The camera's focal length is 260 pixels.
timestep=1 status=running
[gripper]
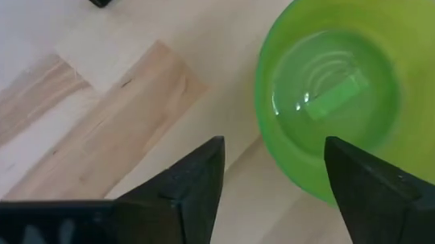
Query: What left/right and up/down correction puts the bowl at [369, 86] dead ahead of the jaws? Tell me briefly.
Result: About 6.9cm right and 0.5cm up.
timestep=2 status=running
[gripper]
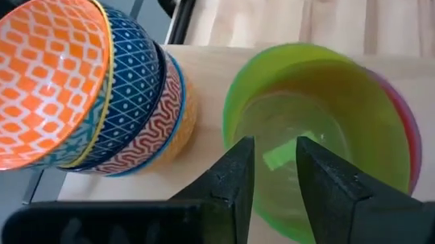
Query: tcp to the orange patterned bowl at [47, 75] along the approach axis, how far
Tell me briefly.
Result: Still 10.9cm.
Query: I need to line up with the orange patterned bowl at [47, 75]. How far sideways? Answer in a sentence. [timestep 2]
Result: I'd say 17.8cm left.
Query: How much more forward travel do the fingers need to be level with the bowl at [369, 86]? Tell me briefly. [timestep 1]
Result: 7.2cm along the approach axis.
